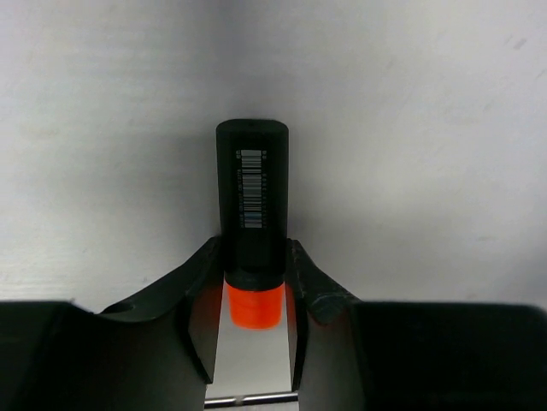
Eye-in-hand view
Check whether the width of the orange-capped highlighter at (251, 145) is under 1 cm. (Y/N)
N

